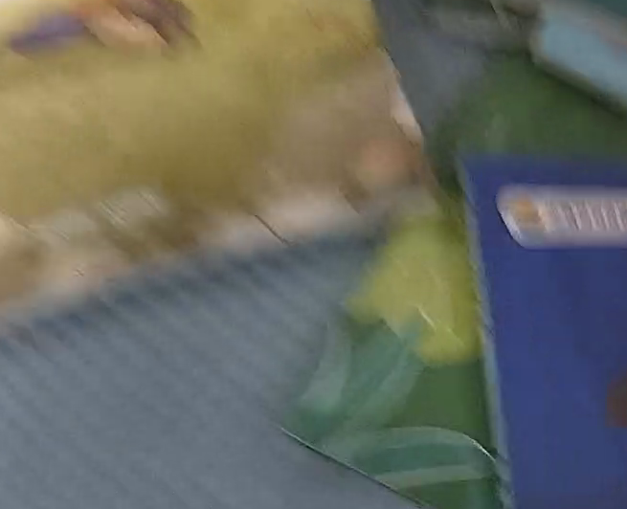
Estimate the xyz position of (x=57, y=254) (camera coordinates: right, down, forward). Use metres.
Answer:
(-0.062, -0.003, 0.135)

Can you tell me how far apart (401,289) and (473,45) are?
76 millimetres

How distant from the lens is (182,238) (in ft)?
0.456

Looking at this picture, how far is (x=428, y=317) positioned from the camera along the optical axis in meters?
0.138

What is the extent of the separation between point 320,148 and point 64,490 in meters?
0.102

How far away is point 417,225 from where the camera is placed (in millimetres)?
146

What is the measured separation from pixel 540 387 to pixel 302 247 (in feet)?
0.216

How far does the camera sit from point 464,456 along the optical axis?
0.424ft

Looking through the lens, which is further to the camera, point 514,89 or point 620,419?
point 514,89

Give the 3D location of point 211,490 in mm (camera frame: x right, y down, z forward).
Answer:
(-24, 50, 121)

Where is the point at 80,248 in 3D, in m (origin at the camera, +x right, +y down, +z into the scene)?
(-0.057, -0.004, 0.136)

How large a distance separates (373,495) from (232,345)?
0.154ft

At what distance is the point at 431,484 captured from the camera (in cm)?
12.7

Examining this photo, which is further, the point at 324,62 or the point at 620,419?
the point at 324,62

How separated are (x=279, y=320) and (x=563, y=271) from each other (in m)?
0.070

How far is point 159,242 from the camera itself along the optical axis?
0.453 ft

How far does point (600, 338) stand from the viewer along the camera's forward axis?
133 mm

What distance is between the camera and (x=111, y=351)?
12.9cm

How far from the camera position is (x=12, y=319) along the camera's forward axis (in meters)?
0.129

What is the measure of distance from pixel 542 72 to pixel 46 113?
5.47 inches
